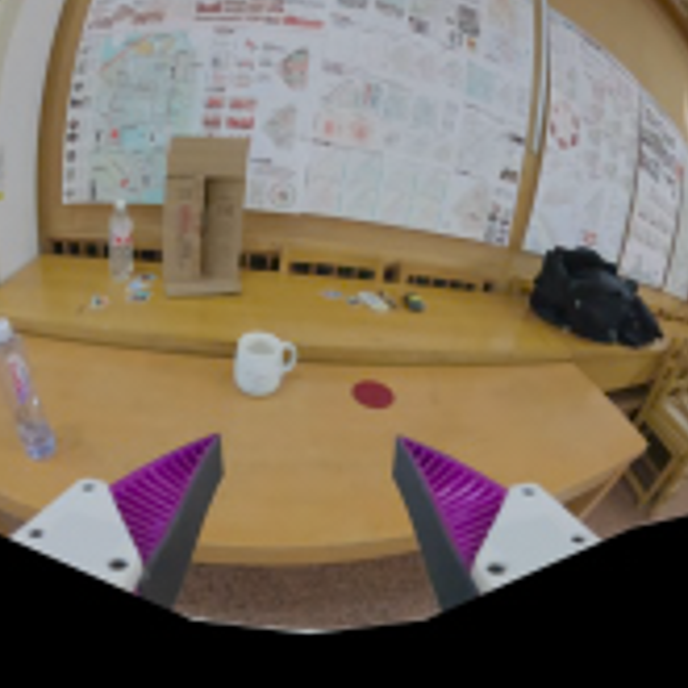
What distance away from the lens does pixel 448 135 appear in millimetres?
1066

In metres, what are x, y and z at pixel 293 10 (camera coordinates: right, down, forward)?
(-0.125, -1.014, 0.753)

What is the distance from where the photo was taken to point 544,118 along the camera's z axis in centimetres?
108.1

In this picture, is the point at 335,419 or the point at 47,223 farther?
the point at 47,223

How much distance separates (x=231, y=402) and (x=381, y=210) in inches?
32.52

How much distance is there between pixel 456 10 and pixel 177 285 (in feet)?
4.394

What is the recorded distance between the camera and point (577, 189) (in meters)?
1.276

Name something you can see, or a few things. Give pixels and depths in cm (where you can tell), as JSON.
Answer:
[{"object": "smooth wooden table", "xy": [302, 456], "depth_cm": 57.9}, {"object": "clear plastic bottle", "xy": [18, 389]}, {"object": "white mug", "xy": [264, 364], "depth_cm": 64.8}]

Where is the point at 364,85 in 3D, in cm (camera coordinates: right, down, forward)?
(8.5, -80.1, 93.4)

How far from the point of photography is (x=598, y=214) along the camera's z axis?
1.373 meters

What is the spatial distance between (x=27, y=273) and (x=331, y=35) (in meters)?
1.218

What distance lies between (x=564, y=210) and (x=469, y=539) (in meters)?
1.671

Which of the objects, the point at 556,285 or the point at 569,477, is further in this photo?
the point at 556,285

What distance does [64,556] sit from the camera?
0.056 meters

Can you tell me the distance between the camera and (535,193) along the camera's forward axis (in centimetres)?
123.6

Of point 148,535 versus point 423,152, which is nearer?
point 148,535

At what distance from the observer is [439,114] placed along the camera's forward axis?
1.022 m

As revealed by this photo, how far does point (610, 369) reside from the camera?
3.918ft
